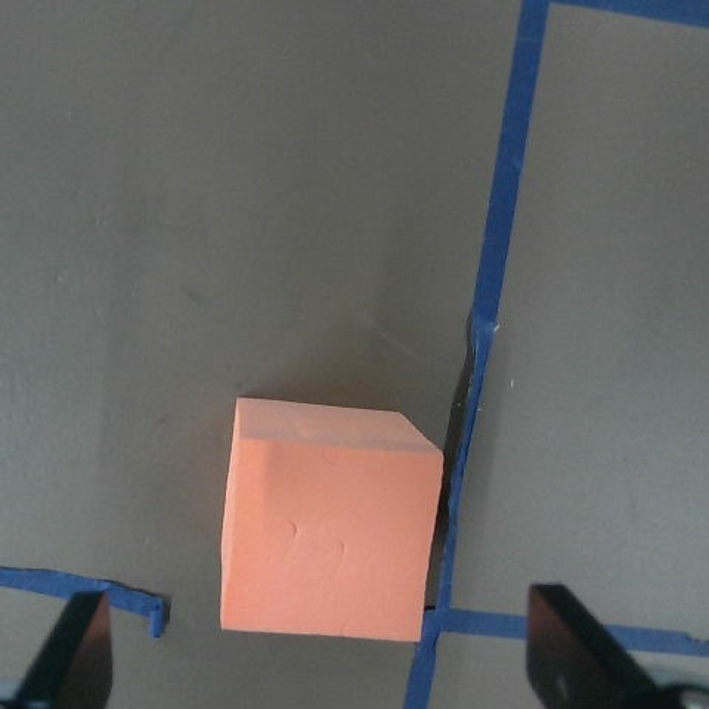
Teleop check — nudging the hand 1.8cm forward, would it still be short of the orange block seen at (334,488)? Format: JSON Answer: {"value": true}
